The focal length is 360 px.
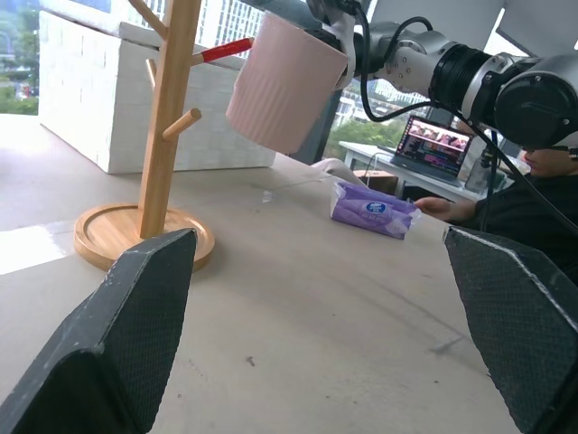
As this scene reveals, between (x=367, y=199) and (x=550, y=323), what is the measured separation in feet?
1.640

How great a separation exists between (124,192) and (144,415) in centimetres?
42.3

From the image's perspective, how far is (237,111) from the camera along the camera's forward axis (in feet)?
1.147

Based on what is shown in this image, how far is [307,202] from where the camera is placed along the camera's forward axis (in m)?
0.612

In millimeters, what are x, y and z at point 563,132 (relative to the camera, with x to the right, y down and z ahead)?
(227, -71, 292)

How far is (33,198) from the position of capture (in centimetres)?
36.7

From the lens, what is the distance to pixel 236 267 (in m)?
0.352

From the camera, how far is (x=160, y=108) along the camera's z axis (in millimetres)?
300

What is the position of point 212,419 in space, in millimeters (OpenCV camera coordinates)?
(-43, 112, 197)

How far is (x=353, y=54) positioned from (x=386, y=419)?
0.328m

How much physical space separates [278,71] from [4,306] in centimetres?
27.2

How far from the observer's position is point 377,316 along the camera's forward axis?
34.0 centimetres

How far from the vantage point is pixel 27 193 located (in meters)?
0.371

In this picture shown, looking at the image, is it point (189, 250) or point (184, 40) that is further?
point (184, 40)

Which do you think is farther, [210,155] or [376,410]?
[210,155]

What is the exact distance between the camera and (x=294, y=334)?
0.283 meters

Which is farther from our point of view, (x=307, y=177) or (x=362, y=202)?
(x=307, y=177)

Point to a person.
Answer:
(533,172)
